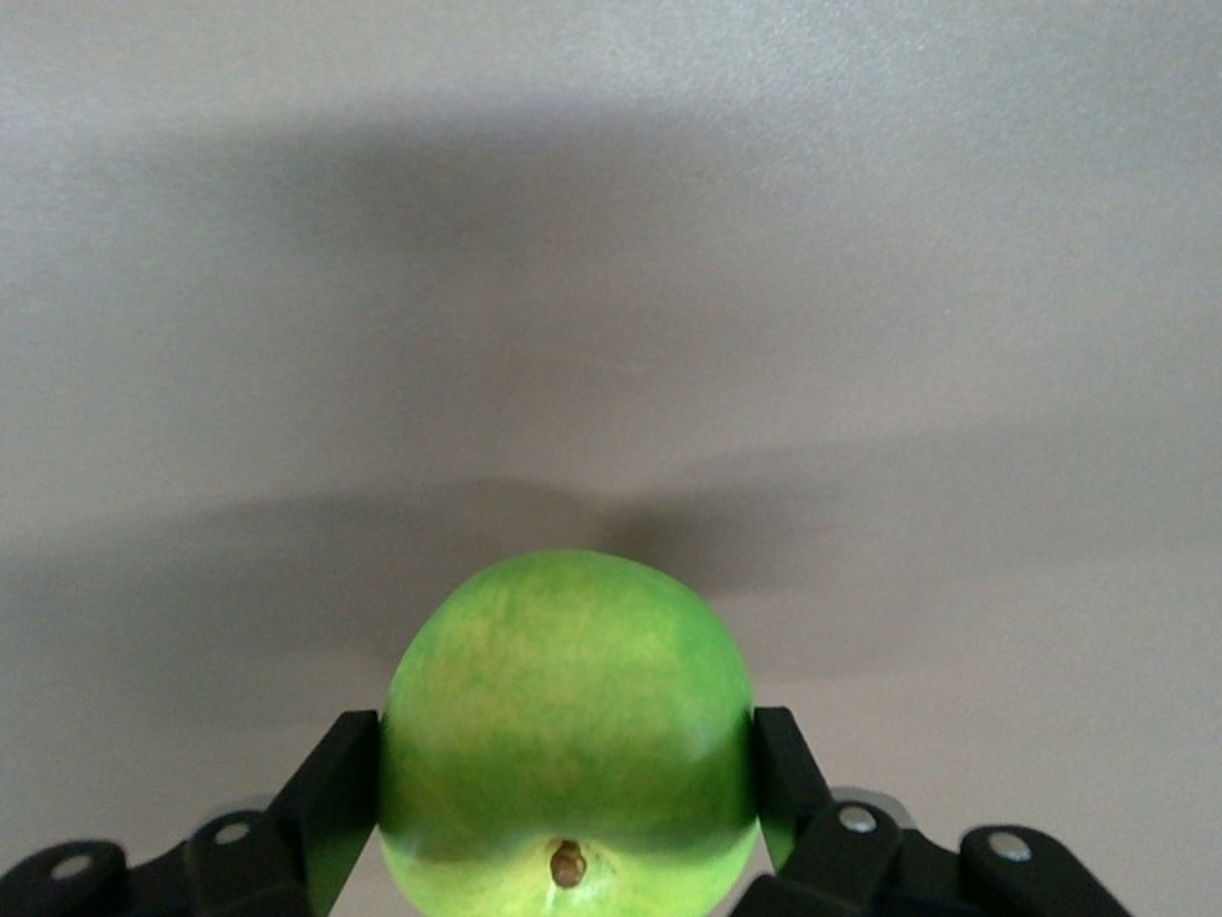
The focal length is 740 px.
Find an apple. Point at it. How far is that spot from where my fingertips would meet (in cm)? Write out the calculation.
Where the fingertips would meet: pixel (566, 730), depth ~ 16.4 cm
Apple: pixel (566, 717), depth ~ 13.0 cm
Forward = object depth - fingertip depth = 13.0 - 16.4 = -3.4 cm
Right of the fingertips ~ 0.2 cm
Down from the fingertips ~ -1.5 cm
Straight-line distance = sqrt(forward**2 + right**2 + down**2) = sqrt((-3.4)**2 + 0.2**2 + (-1.5)**2) = 3.7 cm
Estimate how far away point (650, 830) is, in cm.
13.0
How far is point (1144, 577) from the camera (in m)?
0.224
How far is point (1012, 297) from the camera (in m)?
0.188
